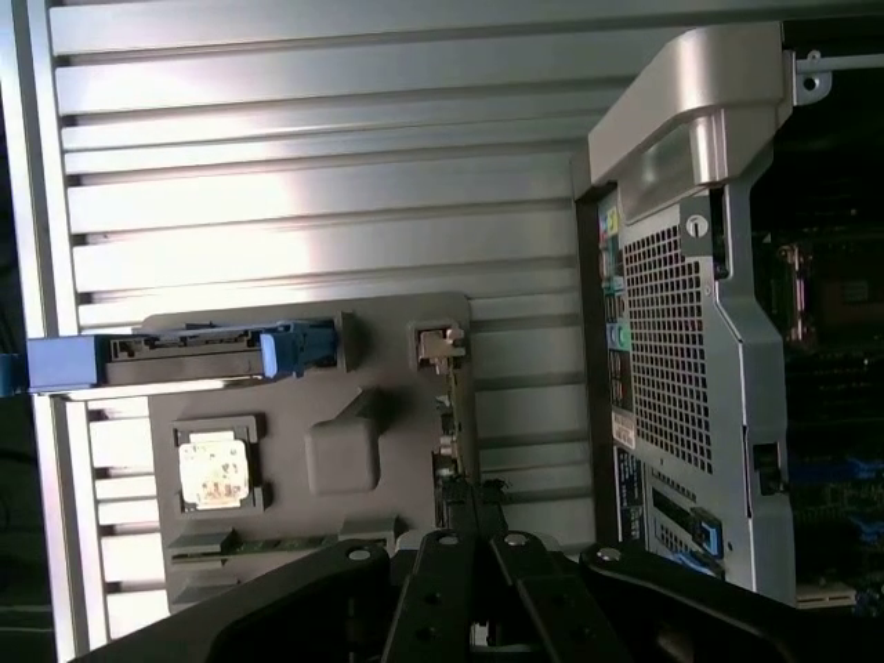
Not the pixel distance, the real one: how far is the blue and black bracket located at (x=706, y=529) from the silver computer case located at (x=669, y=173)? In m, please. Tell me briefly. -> Roughly 0.160 metres in a straight line.
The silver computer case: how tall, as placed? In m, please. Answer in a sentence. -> I'd say 0.167 metres.
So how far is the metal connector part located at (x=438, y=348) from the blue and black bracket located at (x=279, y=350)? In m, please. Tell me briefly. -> Around 0.071 metres.
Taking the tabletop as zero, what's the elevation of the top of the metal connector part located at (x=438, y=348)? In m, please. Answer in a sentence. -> Its top is 0.126 metres up.
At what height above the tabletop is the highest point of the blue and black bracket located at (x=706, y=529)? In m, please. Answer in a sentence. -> It reaches 0.145 metres.
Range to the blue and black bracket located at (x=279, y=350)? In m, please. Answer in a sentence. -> The depth is 0.206 metres.
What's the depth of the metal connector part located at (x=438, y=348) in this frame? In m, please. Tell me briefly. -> Around 0.244 metres.
